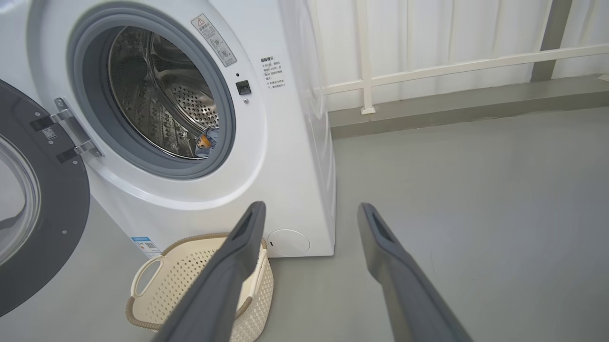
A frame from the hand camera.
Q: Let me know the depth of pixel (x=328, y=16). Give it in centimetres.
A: Close to 98.8 centimetres.
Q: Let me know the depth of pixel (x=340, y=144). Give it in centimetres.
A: Close to 112.3 centimetres.
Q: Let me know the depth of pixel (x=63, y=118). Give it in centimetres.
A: Close to 43.8 centimetres.
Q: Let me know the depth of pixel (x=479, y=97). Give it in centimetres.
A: Close to 109.0 centimetres.
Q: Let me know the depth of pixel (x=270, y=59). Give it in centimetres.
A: Close to 34.2 centimetres.
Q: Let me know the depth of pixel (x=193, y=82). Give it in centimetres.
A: Close to 69.1 centimetres.
